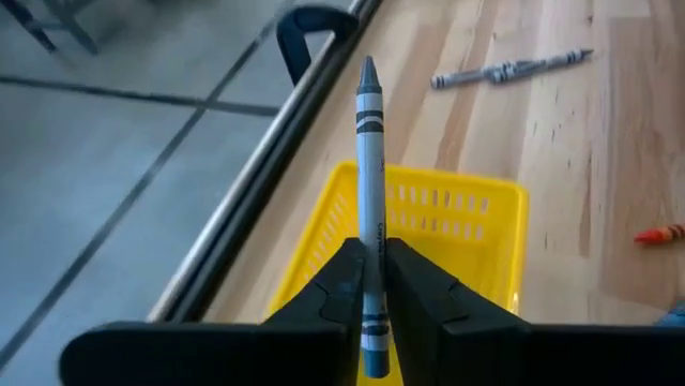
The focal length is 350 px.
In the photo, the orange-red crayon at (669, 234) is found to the right of the gripper.
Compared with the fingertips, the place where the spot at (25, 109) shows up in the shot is higher.
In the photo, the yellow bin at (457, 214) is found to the right of the gripper.
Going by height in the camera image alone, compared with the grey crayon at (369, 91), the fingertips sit lower.
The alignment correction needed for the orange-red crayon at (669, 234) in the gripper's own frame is 0.19 m right and 0.04 m down.
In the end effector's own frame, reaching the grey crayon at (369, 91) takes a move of 0.00 m left, 0.05 m up and 0.01 m forward.
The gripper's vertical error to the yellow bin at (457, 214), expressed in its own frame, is 0.03 m down.
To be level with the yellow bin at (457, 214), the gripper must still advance 0.10 m.
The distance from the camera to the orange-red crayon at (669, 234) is 0.21 m.
